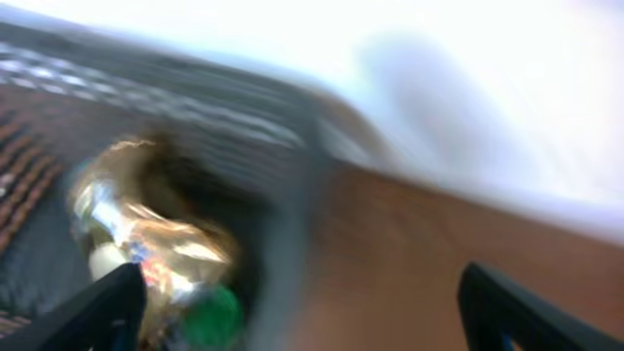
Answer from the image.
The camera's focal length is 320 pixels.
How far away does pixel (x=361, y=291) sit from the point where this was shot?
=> Close to 47.8 cm.
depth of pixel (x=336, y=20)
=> It's about 34.5 cm away.
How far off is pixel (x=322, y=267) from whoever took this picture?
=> About 49.1 cm from the camera.
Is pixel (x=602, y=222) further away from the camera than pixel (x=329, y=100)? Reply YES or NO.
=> YES
